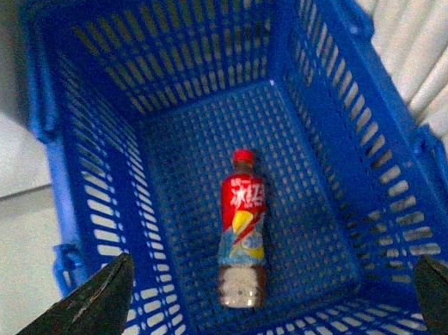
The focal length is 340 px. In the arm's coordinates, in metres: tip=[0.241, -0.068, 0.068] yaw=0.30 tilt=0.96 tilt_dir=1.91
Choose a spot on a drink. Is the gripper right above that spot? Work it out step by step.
Drink: at (241, 280)
Going straight down, the gripper lands at: (261, 329)
Error right in the image ≈ -0.027 m
Error up in the image ≈ 0.059 m
Image right, in the arm's axes = (cos(yaw), sin(yaw)) = (cos(0.30), sin(0.30)) = (0.955, 0.296)
Image up, in the arm's axes = (-sin(yaw), cos(yaw)) = (-0.296, 0.955)
Move = error right * image right + error up * image up = -0.027 * (0.955, 0.296) + 0.059 * (-0.296, 0.955) = (-0.043, 0.048) m
Goal = tip + move = (0.241, -0.068) + (-0.043, 0.048) = (0.198, -0.020) m
Distance to move = sqrt((-0.043)^2 + 0.048^2) = 0.064 m
Lined up (within 0.02 m)? 0.064 >= 0.02, so no
